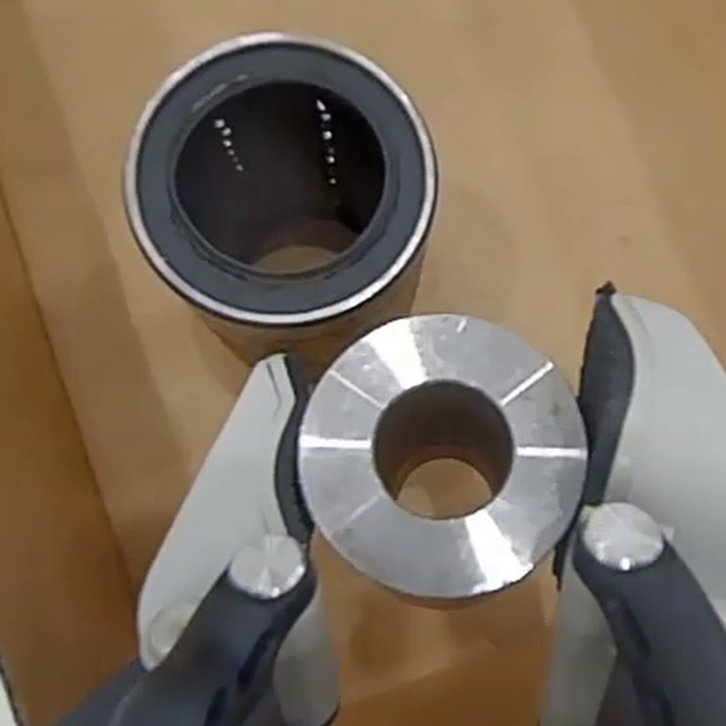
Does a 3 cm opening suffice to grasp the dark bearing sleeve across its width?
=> no
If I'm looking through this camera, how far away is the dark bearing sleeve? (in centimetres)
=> roughly 12.8 cm
